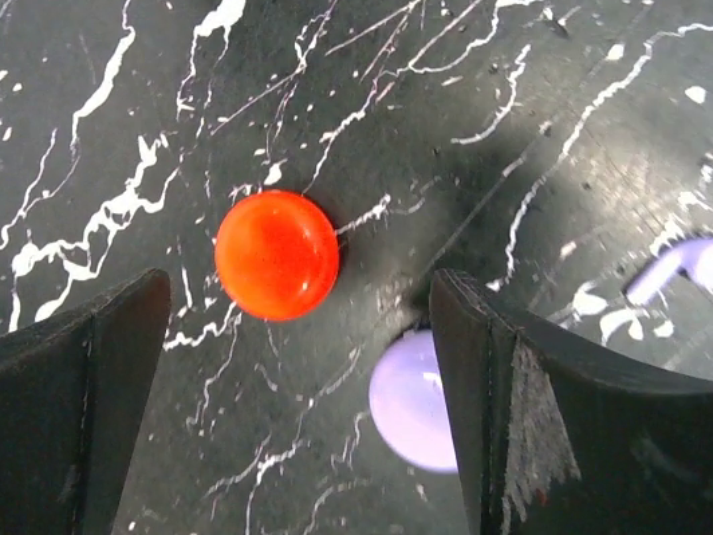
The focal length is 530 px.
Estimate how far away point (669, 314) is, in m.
0.171
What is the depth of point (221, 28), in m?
0.213
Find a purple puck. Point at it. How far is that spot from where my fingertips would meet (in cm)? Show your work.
Where the fingertips would meet: at (299, 277), depth ~ 14.9 cm
Purple puck: at (405, 388), depth ~ 18.3 cm
Ahead = object depth - fingertip depth = 18.3 - 14.9 = 3.4 cm
Right of the fingertips ~ 3.5 cm
Down from the fingertips ~ 4.2 cm
Total distance = sqrt(ahead**2 + right**2 + down**2) = sqrt(3.4**2 + 3.5**2 + 4.2**2) = 6.4 cm
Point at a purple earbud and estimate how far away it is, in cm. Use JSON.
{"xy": [712, 263], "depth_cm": 15.6}
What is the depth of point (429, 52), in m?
0.187
